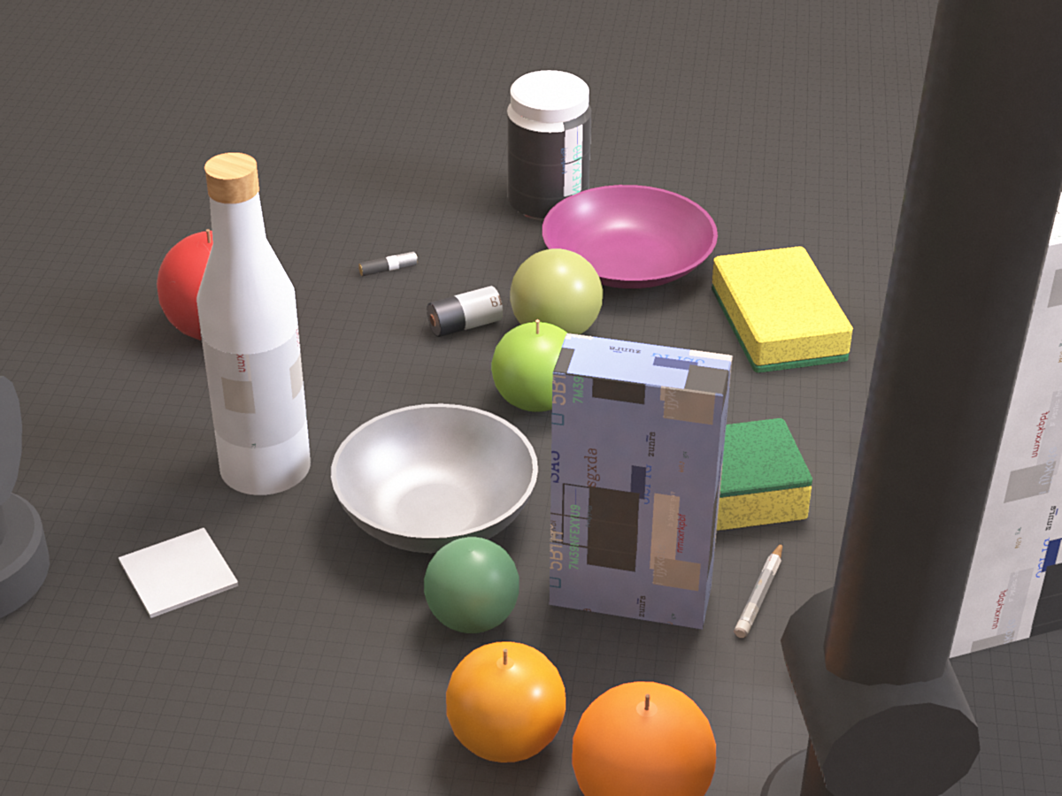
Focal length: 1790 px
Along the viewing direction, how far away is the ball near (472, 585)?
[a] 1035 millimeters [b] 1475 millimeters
[a] 1035 millimeters
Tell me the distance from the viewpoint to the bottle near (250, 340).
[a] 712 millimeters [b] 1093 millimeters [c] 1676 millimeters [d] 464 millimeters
[b] 1093 millimeters
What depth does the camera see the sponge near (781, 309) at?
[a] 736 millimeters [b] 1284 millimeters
[b] 1284 millimeters
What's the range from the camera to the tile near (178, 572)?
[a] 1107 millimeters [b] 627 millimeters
[a] 1107 millimeters
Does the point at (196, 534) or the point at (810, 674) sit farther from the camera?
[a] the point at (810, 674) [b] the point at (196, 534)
[b] the point at (196, 534)
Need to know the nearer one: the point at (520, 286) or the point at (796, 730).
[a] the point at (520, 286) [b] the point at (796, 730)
[b] the point at (796, 730)
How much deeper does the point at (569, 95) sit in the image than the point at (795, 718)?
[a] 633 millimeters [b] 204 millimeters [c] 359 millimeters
[c] 359 millimeters
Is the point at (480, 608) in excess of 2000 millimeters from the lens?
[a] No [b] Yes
[a] No
